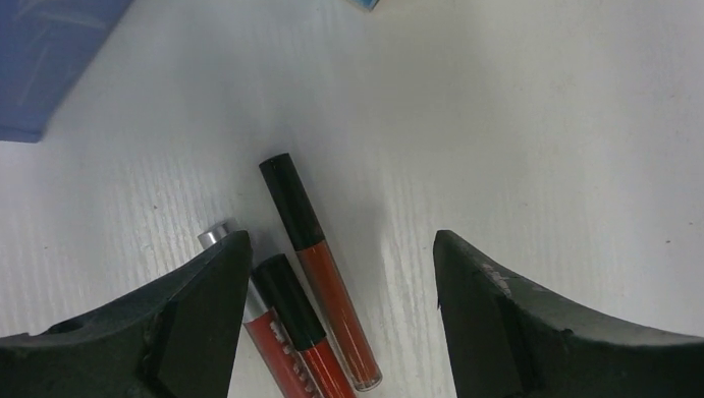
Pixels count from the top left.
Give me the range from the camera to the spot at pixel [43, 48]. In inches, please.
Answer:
5.4
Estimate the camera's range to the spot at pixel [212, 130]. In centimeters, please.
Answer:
17.9
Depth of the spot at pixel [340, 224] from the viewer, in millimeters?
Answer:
189
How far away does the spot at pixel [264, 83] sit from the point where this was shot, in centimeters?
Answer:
18.1
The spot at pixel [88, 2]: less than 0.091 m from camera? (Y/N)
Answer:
N.
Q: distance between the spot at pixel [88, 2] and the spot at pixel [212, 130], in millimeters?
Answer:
61
